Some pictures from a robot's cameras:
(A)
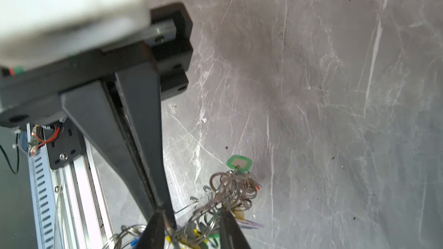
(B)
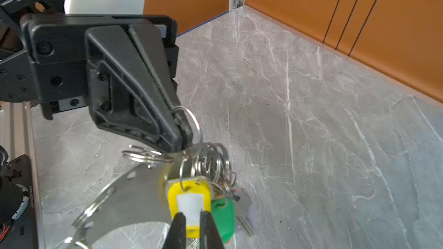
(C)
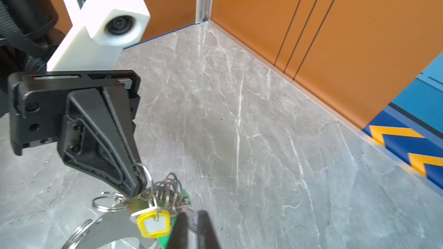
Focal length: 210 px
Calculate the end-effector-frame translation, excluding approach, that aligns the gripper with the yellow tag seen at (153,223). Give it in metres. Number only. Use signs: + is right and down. [-0.023, 0.040]
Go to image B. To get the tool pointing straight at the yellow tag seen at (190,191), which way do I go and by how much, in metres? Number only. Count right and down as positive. [0.000, -0.007]
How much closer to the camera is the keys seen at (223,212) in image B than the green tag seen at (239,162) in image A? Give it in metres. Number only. 0.178
